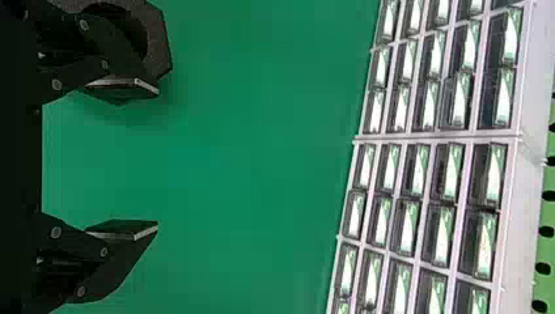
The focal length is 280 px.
Operator: So how far away from us is point (369, 206) in this picture? Reply in plain English.
Robot: Along the camera's viewing axis, point (369, 206) is 0.428 meters out.
Operator: So how far away from us is point (85, 185) in this picture? Reply in plain English.
Robot: Along the camera's viewing axis, point (85, 185) is 0.284 meters out.
Operator: So how far away from us is point (265, 135) in this picture? Reply in plain English.
Robot: Along the camera's viewing axis, point (265, 135) is 0.398 meters out.
Operator: So how far away from us is point (449, 132) in this picture? Reply in plain English.
Robot: Along the camera's viewing axis, point (449, 132) is 0.367 meters out.
Operator: So how far away from us is point (344, 29) in this picture? Reply in plain English.
Robot: Along the camera's viewing axis, point (344, 29) is 0.473 meters out.
